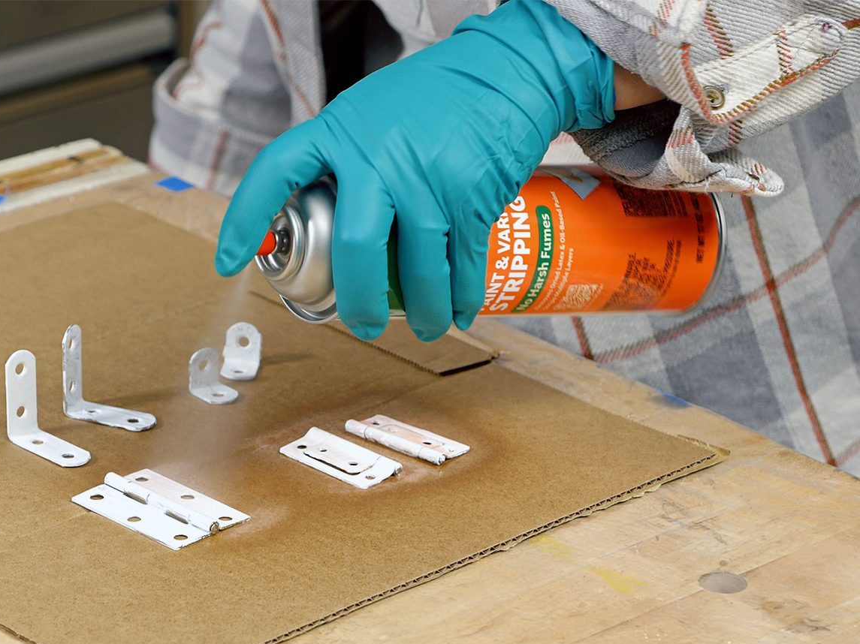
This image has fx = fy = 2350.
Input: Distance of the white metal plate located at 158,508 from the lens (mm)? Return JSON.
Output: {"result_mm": 1029}
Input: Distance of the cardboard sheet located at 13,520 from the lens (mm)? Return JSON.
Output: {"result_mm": 1017}
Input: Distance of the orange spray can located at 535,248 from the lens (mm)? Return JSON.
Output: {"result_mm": 1063}
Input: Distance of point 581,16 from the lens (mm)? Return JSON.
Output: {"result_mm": 1060}
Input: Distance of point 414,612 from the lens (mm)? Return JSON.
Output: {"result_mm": 975}
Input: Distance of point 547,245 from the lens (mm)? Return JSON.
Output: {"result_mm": 1065}
